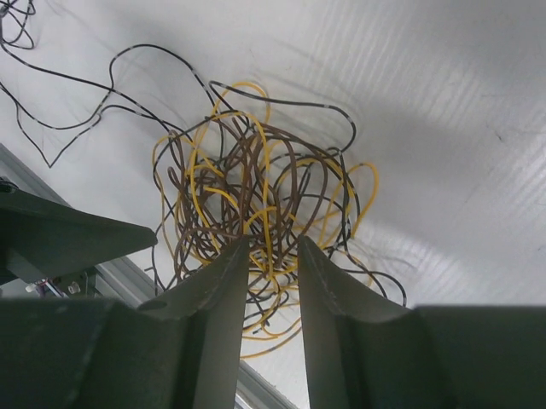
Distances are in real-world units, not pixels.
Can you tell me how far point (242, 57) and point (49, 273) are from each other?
6.34 inches

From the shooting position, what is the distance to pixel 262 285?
0.222 m

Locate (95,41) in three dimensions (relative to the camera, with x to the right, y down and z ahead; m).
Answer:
(-0.130, -0.119, 0.237)

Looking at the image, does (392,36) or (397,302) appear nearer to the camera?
(392,36)

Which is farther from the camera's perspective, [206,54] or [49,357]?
[206,54]

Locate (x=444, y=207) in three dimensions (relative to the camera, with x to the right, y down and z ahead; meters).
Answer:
(0.078, 0.001, 0.153)

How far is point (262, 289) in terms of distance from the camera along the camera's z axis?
0.222 meters

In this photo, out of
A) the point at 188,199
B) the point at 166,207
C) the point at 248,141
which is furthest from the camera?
the point at 166,207

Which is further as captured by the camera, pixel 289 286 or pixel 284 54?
pixel 289 286

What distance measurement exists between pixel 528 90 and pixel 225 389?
147mm

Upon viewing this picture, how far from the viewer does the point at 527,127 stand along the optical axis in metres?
0.128

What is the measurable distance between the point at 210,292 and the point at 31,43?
315 millimetres

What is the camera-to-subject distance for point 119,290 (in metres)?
0.329

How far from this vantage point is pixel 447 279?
0.533 feet

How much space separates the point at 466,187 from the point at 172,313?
13.5 centimetres

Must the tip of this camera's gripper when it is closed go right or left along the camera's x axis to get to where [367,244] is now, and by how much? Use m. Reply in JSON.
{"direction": "right", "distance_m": 0.051}

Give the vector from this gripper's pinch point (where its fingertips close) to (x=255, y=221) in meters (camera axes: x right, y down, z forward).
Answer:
(-0.011, -0.008, 0.054)

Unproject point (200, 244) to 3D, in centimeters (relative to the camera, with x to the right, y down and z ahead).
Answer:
(-5.1, 2.6, 22.5)

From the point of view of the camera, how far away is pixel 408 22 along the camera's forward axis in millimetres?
138

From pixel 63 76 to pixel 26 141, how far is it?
11.2 centimetres

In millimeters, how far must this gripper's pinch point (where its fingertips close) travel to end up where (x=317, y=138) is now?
63

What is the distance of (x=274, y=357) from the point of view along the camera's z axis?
0.242m

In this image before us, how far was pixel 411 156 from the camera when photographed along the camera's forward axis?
15.3 centimetres

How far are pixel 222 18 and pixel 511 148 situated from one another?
156 millimetres

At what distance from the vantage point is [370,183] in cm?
16.7

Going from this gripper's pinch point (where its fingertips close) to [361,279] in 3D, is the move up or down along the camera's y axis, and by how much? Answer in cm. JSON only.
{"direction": "down", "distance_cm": 2.4}

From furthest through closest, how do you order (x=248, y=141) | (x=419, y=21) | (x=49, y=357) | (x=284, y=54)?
(x=248, y=141), (x=284, y=54), (x=419, y=21), (x=49, y=357)
